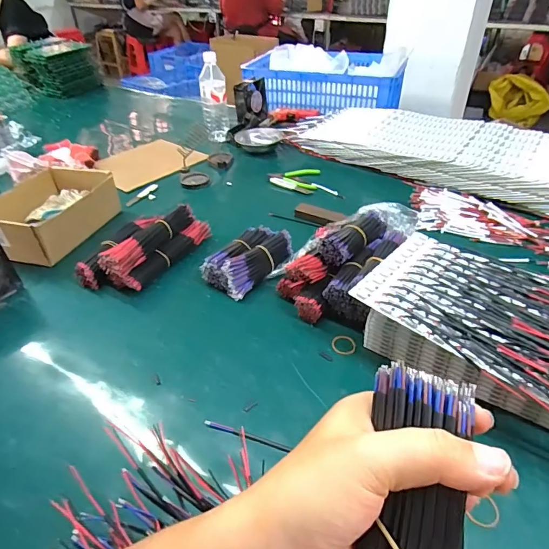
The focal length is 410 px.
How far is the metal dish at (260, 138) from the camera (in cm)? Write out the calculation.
Edges: (233, 139), (282, 139)
Real size ~ 13.6 cm
Size in the image = 282 - 233 = 49 px
Depth = focal length * real size / size in the image = 410 * 13.6 / 49 = 113.8 cm
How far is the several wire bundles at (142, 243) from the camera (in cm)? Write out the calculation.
Edges: (84, 288), (190, 208)
Real size ~ 23.1 cm
Size in the image = sqrt((190 - 84)**2 + (288 - 208)**2) = 133 px
Depth = focal length * real size / size in the image = 410 * 23.1 / 133 = 71.2 cm
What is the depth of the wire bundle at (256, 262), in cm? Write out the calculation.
Edges: (226, 292), (289, 236)
Real size ~ 14.2 cm
Size in the image = sqrt((289 - 226)**2 + (292 - 236)**2) = 84 px
Depth = focal length * real size / size in the image = 410 * 14.2 / 84 = 69.3 cm
